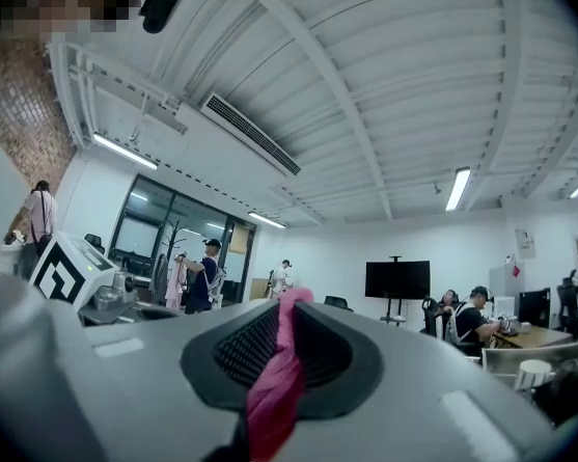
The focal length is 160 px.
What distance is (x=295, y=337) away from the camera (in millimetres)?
107

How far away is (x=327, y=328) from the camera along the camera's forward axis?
76 mm

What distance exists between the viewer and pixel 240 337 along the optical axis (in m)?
0.069

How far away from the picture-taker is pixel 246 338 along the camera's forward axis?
0.074 meters

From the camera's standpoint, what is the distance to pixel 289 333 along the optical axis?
0.106 m

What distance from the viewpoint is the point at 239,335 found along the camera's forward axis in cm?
6.9

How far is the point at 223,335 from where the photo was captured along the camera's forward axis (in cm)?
6.2

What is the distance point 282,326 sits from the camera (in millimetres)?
107

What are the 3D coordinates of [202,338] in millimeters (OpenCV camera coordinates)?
(-36, 47, 56)

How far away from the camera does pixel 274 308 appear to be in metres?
0.104
